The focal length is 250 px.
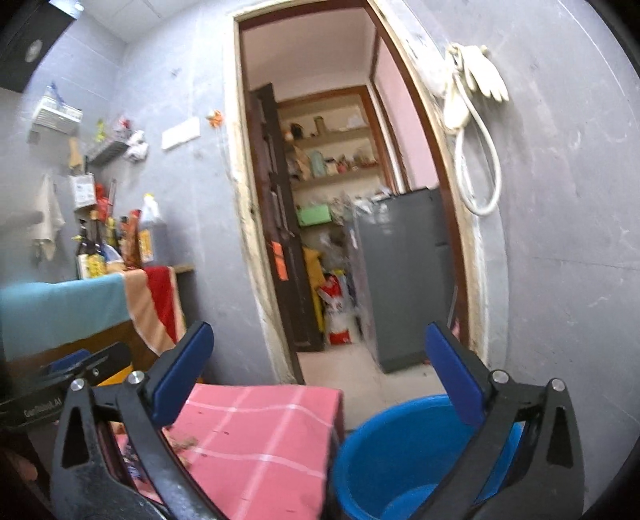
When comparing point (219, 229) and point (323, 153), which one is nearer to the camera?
point (219, 229)

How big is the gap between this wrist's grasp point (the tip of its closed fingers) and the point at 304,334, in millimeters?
1563

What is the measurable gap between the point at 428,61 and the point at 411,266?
88.5 cm

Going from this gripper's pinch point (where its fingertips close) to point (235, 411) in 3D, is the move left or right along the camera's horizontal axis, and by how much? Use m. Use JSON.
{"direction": "left", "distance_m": 0.125}

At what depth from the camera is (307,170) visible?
6.633ft

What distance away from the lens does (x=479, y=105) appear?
1.838 feet

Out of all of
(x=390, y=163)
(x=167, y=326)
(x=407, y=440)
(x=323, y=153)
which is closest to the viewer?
(x=407, y=440)

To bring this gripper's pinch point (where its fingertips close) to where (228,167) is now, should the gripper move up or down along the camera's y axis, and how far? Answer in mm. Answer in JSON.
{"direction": "up", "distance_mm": 329}

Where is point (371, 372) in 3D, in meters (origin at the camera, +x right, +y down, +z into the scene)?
(0.300, 0.632, 1.184)

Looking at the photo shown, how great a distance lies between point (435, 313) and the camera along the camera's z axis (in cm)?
107.8

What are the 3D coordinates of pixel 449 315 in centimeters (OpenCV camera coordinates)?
(66.8, 30.6, 106.9)

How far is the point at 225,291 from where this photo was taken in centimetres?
77.5

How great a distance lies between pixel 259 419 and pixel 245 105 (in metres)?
0.988

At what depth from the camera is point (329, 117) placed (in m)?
2.035

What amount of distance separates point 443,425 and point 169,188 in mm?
1059

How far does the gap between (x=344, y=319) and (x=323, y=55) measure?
2145mm

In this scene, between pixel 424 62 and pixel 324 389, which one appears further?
pixel 424 62

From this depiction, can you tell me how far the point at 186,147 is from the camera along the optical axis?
30.20 inches

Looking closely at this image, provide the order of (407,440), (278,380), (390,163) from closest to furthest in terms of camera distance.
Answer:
(407,440) → (278,380) → (390,163)

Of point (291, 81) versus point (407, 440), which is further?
point (291, 81)

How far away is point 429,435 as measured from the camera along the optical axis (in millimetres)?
324

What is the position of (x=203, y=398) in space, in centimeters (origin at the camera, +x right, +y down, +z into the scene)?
(-20.1, 25.9, 35.4)

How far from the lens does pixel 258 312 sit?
771 millimetres

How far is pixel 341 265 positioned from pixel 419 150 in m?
0.948

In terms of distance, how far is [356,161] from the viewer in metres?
1.991

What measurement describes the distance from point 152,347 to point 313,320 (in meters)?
1.198

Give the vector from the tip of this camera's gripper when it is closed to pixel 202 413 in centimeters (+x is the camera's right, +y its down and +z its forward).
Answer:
(-18.4, 22.1, 17.6)
